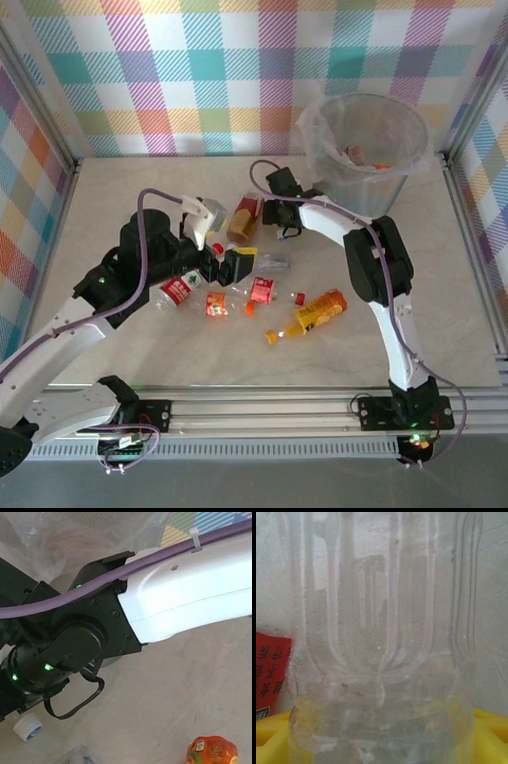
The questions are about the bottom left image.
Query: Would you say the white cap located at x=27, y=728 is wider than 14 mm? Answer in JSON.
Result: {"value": true}
